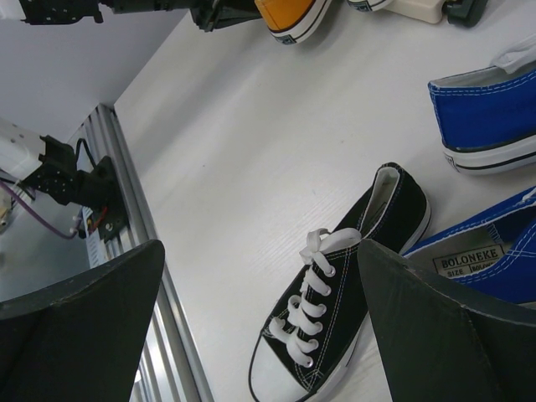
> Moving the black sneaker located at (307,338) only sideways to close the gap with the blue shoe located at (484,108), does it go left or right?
right
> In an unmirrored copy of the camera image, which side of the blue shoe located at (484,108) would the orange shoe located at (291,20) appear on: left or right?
left
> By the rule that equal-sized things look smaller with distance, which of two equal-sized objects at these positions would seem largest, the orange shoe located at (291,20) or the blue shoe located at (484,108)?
the blue shoe
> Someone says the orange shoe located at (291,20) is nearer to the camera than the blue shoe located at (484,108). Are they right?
no
